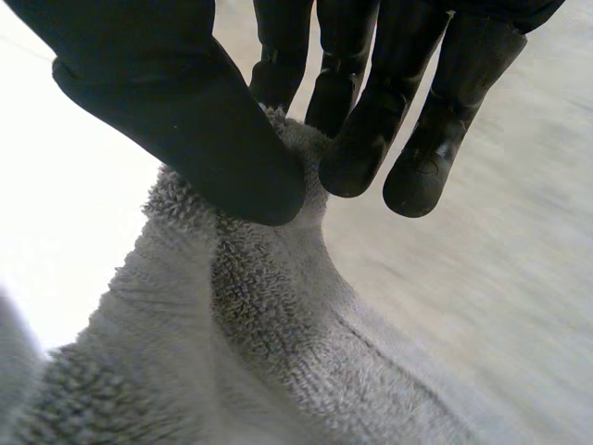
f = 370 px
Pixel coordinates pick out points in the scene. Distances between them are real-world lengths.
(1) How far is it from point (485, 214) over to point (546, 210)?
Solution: 7.5 cm.
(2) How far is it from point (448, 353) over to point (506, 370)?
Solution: 7.4 cm.
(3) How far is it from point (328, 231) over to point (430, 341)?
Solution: 23.2 cm.
